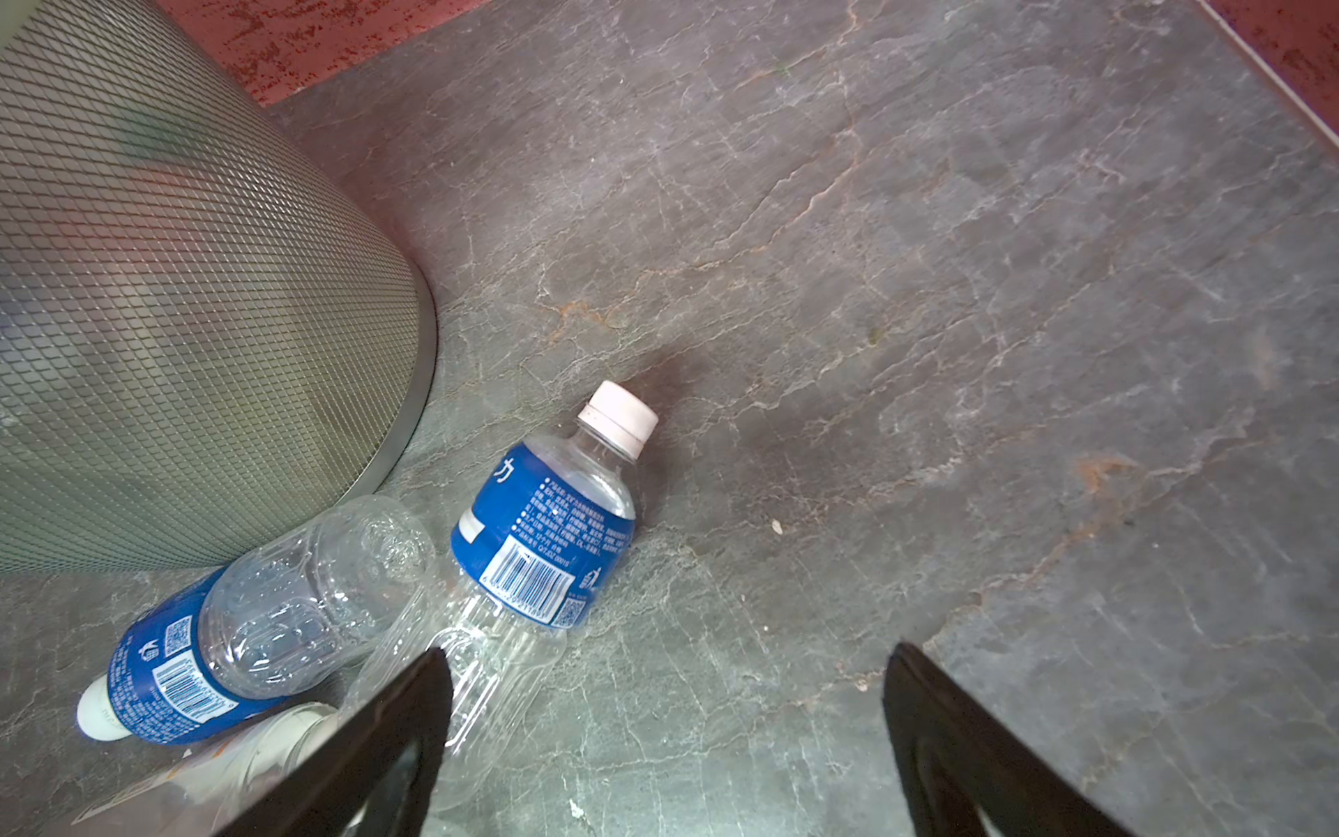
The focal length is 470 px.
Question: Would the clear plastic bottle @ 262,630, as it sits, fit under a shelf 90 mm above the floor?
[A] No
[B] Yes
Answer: B

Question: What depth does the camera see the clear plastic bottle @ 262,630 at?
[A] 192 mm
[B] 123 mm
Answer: A

